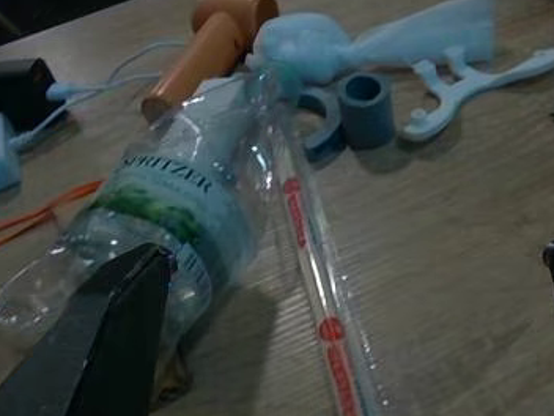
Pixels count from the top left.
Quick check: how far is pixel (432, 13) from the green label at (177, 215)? 8.4 in
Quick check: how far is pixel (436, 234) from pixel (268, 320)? 3.3 in
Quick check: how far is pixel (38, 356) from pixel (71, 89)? 14.9 in
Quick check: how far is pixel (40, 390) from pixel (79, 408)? 0.2 in
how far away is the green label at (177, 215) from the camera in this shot 9.8 in
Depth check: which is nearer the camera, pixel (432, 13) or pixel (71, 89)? Pixel (432, 13)
